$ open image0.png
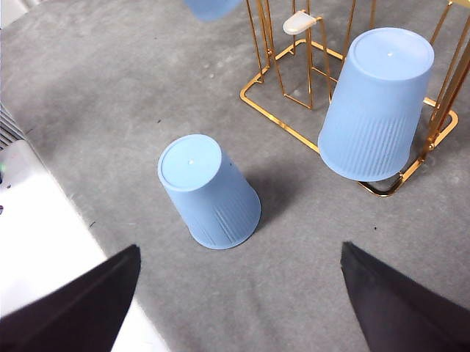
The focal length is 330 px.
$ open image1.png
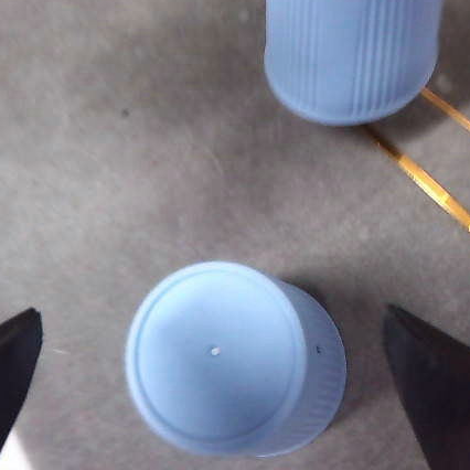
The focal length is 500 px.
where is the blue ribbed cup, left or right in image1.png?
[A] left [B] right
[B]
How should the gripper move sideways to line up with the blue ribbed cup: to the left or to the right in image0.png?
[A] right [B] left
[A]
